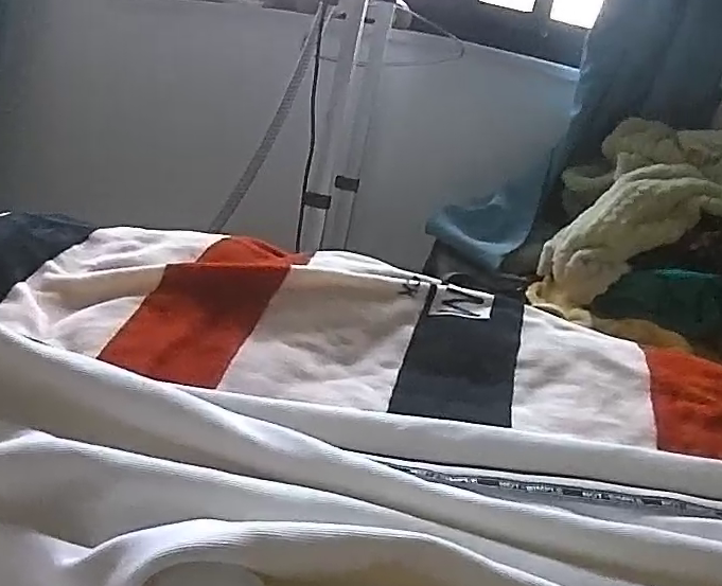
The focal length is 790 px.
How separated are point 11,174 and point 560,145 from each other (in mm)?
1296

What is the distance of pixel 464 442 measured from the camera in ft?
1.628

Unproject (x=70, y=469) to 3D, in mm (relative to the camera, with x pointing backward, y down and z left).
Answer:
(-342, 75, 136)

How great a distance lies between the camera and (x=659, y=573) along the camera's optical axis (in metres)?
0.372

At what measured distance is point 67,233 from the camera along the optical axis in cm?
68.6

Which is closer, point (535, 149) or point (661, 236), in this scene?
point (661, 236)

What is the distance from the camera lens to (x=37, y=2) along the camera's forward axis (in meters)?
1.727

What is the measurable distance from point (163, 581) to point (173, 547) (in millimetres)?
14

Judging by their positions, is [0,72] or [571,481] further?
[0,72]

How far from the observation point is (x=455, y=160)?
171.1cm

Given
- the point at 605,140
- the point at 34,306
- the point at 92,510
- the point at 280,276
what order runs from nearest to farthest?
the point at 92,510
the point at 34,306
the point at 280,276
the point at 605,140

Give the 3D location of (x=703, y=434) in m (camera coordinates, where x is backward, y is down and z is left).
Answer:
(-0.590, 0.111, -0.275)

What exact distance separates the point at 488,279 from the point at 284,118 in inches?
20.79

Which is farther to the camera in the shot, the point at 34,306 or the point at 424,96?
the point at 424,96

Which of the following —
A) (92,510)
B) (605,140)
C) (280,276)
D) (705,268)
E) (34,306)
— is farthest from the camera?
(605,140)

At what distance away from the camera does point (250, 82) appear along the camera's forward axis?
1731mm

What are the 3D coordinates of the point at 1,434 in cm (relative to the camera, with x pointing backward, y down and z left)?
(-37.5, 6.4, 18.8)

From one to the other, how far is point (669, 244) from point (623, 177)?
15.9cm

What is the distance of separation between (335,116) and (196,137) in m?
0.448

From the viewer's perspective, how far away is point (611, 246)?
4.361 ft

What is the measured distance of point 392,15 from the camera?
1.605 m

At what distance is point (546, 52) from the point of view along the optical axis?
1743 mm

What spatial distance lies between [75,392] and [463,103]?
56.08 inches
